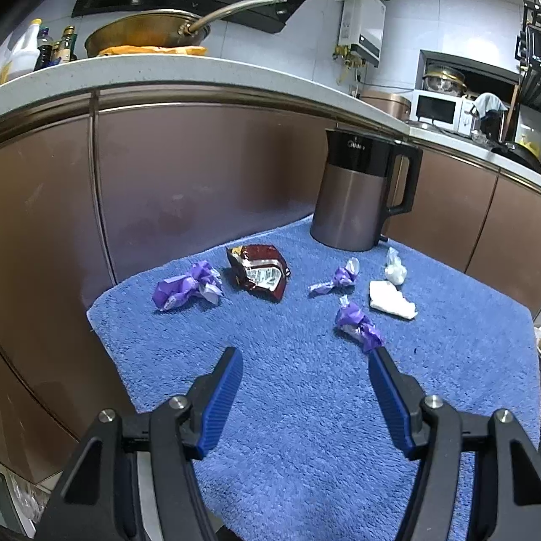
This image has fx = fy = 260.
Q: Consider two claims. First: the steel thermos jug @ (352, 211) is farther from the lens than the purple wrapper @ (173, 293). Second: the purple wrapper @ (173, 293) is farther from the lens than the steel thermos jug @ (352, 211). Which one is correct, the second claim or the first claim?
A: The first claim.
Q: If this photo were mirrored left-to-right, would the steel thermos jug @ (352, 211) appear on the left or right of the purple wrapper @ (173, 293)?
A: Left.
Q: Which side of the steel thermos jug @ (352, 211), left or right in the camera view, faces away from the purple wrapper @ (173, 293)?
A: Right.
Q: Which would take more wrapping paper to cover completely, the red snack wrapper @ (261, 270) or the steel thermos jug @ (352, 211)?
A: The steel thermos jug.
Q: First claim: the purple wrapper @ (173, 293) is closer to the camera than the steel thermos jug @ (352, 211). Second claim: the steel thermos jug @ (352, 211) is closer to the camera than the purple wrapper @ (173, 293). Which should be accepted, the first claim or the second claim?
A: The first claim.
